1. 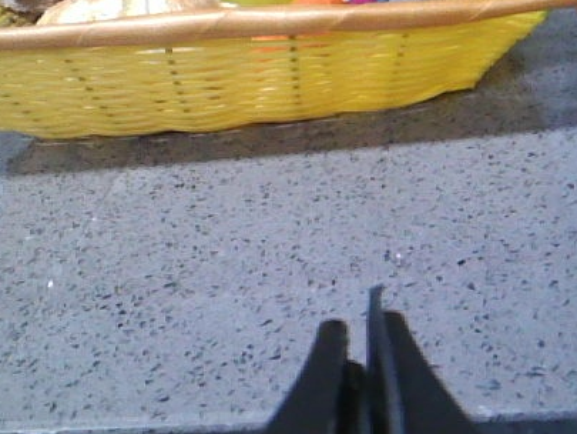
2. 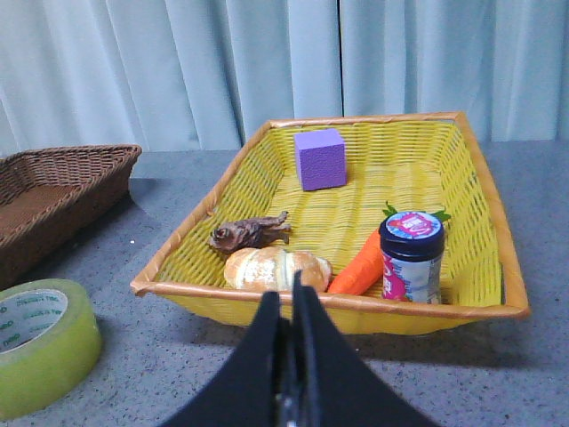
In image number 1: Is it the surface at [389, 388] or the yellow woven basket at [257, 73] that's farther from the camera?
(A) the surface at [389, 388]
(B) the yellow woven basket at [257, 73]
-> B
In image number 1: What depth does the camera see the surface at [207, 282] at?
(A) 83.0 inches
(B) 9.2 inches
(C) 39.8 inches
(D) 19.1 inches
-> B
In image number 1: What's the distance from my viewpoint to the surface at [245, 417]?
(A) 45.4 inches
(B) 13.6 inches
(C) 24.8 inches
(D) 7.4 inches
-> D
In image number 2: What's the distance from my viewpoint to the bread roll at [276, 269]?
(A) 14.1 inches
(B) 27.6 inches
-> A
